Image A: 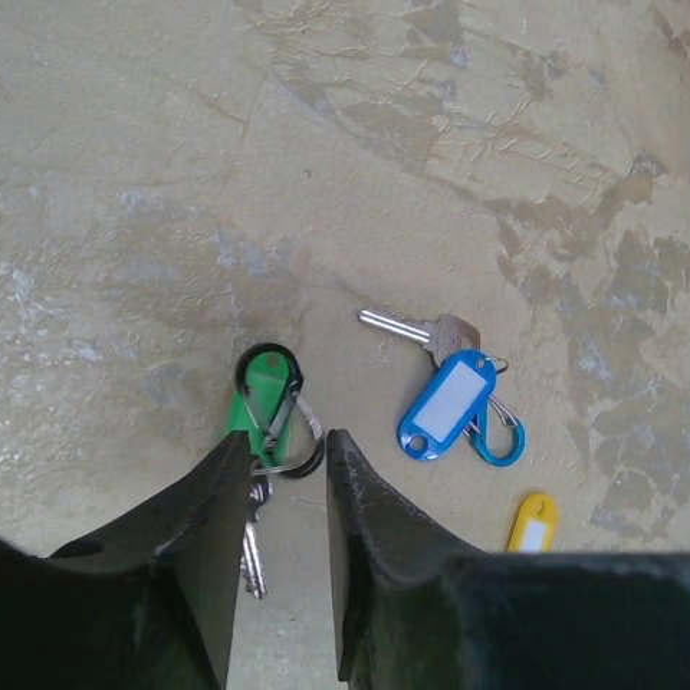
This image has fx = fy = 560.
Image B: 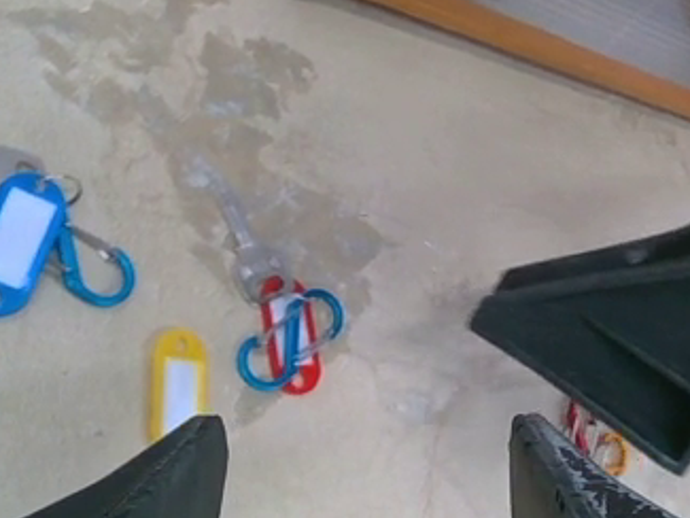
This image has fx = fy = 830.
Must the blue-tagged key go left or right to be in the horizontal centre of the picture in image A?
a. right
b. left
b. left
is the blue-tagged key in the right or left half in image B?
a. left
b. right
a. left
